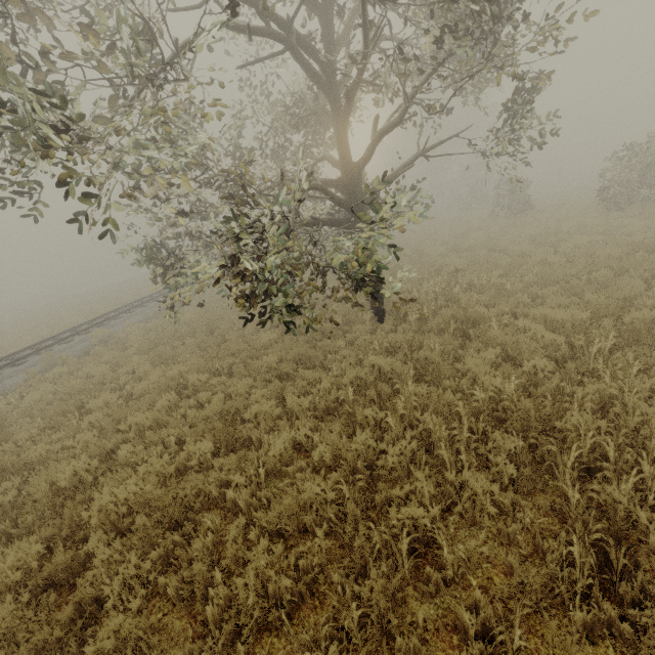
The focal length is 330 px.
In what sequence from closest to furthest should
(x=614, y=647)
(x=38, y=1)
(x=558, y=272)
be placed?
(x=614, y=647) → (x=38, y=1) → (x=558, y=272)

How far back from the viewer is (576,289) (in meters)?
8.52

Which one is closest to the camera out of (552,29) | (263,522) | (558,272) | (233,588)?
(233,588)

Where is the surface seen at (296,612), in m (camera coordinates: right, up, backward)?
(-0.32, -2.96, -3.40)

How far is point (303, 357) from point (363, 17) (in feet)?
23.0

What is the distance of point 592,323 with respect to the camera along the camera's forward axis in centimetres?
760

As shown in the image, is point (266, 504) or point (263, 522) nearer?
point (263, 522)

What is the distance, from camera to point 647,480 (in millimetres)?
3570

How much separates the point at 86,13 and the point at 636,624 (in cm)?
932

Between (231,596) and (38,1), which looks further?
(38,1)

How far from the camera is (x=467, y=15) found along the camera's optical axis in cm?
558

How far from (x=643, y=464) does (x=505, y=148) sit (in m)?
9.87

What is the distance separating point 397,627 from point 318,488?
4.97ft

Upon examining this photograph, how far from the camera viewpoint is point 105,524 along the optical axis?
4746 millimetres

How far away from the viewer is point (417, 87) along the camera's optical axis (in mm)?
6418

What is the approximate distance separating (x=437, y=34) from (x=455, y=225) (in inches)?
875

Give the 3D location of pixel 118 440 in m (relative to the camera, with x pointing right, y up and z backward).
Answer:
(-4.35, -2.35, -6.81)

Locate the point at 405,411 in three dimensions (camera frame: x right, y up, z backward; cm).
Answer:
(123, -133, -516)

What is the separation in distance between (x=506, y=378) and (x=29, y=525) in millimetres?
7969

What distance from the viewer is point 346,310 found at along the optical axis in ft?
37.2

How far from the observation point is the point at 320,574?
12.1 feet

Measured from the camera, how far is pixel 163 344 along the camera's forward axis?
12.9m
